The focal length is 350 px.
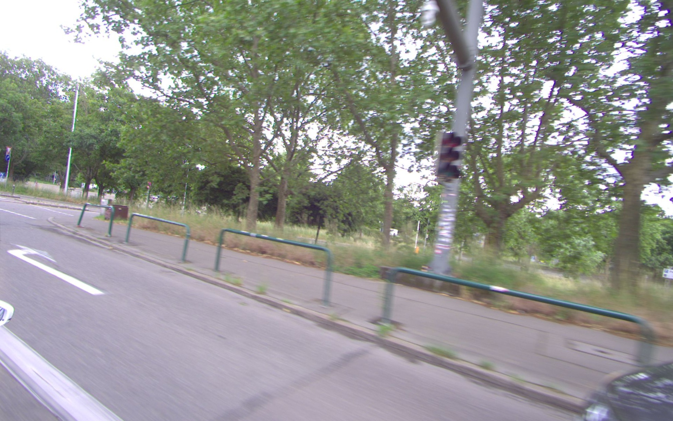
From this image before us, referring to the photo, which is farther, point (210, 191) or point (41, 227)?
point (210, 191)

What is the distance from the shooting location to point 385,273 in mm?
8805

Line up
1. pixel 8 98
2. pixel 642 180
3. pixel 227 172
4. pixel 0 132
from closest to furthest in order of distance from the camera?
pixel 642 180 < pixel 227 172 < pixel 8 98 < pixel 0 132

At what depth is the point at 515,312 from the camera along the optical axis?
6905mm

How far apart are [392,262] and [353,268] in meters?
1.52

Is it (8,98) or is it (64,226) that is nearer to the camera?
(64,226)

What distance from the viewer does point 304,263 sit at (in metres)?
10.0

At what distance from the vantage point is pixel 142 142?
20.9m

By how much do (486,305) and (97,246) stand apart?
9.86 meters

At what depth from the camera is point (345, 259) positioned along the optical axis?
9.47m

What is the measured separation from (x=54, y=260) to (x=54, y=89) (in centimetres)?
6036

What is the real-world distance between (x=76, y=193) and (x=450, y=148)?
140 feet

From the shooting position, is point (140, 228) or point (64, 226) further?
point (140, 228)

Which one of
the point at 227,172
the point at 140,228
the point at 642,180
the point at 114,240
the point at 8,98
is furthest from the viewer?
the point at 8,98

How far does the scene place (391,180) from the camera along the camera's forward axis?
13520 mm

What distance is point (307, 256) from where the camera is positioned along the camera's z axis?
984cm

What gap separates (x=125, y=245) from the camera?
956cm

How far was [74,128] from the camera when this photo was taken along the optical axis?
120 feet

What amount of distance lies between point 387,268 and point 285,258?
329 cm

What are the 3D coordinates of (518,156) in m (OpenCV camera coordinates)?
(4.99, -1.69, 9.59)

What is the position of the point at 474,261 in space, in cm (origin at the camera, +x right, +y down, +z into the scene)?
(345, 101, 875)

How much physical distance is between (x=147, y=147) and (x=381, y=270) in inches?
578

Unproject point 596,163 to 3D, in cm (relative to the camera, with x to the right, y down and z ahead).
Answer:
(1199, -253, 1608)
